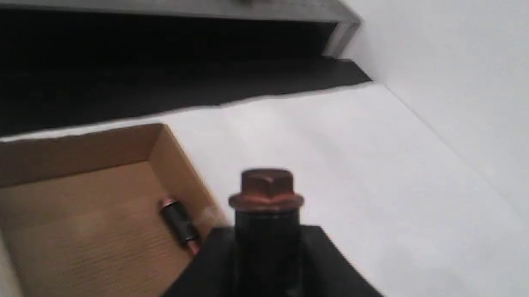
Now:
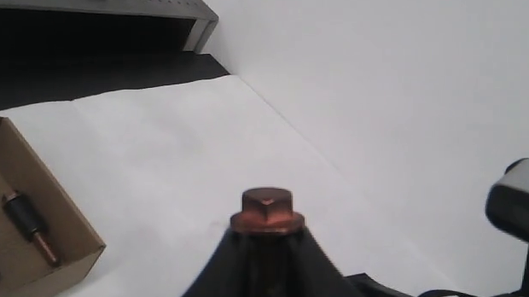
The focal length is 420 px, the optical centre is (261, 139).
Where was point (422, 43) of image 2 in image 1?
out of view
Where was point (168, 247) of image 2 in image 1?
hidden
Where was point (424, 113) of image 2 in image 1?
out of view
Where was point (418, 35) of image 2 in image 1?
out of view
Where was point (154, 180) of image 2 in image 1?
hidden
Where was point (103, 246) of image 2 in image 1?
hidden
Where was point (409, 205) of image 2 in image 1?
out of view
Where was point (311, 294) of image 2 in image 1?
on the gripper
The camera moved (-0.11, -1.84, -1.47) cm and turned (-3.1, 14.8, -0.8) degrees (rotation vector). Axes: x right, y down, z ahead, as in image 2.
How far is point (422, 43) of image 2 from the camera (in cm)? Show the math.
Same point in image 1: out of view, so can't triangulate
Depth by eye ~ 57.8 cm
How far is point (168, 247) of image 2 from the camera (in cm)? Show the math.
Same point in image 1: hidden, so can't triangulate
Depth by eye ~ 42.3 cm
